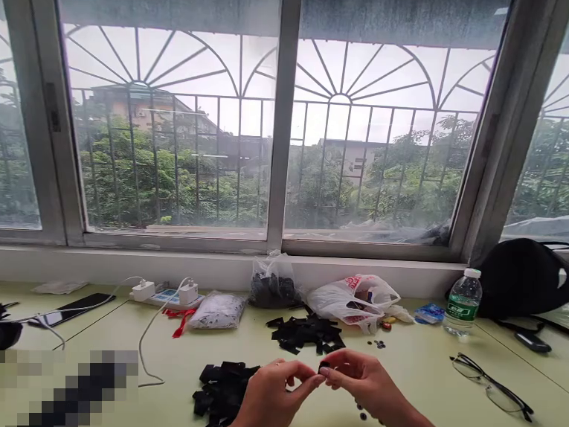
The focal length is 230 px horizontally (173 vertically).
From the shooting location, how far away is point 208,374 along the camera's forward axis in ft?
1.38

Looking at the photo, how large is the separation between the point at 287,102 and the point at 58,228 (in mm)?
946

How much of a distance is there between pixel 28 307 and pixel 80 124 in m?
8.47

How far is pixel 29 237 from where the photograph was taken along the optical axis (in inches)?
35.76

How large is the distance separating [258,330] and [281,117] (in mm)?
771

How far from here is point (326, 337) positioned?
0.53 metres

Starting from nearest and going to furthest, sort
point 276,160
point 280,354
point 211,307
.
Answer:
point 280,354, point 211,307, point 276,160

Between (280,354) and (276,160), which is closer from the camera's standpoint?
(280,354)

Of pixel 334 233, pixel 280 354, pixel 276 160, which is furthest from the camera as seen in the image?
pixel 334 233

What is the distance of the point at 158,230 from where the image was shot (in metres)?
1.15

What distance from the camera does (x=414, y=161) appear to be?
10.186 feet

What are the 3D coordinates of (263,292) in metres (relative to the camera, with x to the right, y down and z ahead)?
(-0.057, 0.284, 0.623)

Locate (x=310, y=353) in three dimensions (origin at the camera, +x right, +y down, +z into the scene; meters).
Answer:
(0.057, 0.399, 0.480)

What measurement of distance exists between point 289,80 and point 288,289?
2.593 feet

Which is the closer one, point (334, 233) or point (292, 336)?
point (292, 336)

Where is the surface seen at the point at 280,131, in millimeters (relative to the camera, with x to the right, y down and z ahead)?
(-9, -329, 723)

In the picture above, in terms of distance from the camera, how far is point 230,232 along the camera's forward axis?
1.19 metres

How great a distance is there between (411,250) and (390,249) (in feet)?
0.28

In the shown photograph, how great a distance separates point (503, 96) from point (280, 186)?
76.3cm

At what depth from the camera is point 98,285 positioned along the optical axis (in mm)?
813

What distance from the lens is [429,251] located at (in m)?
0.85

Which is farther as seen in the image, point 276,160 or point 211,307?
point 276,160

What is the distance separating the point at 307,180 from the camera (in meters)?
6.81
